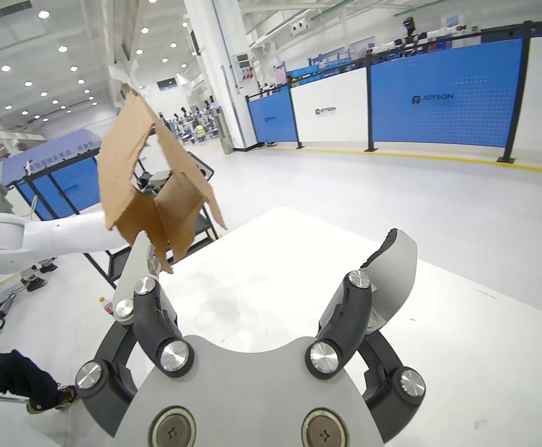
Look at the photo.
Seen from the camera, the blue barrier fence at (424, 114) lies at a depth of 209 cm.
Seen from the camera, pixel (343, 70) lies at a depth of 284 cm.
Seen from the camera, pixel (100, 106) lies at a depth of 510 cm.
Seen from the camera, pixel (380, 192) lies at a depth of 193 cm.
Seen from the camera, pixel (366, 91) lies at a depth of 249 cm.
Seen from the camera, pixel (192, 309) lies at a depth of 51 cm.
